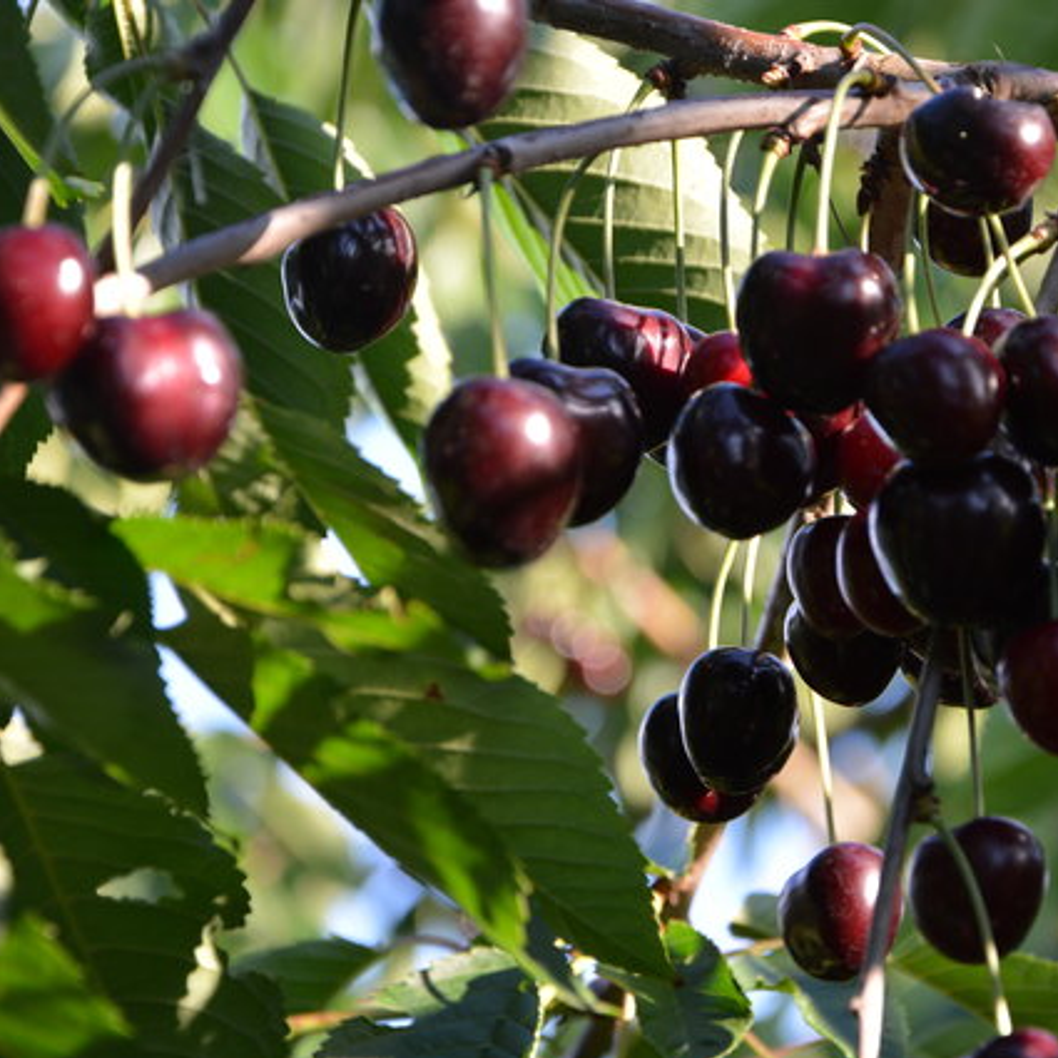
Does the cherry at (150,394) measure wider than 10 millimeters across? Yes.
